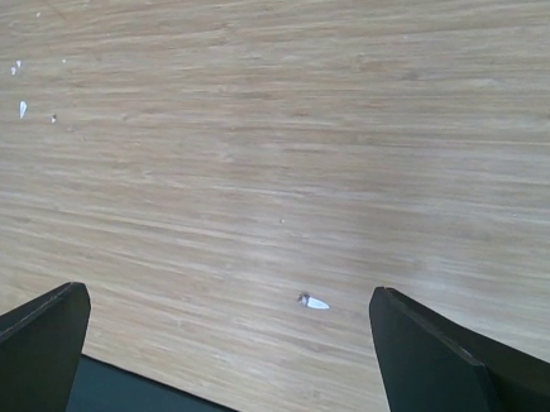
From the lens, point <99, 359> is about 42.9 centimeters away.
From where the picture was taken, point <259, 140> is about 35.5 centimeters away.
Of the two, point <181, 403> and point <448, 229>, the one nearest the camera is point <448, 229>.
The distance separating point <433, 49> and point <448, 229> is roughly 10.6 centimeters.
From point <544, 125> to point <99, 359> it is 38.4 centimeters.
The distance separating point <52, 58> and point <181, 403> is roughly 33.2 centimeters.
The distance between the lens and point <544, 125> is 27.9 centimeters.
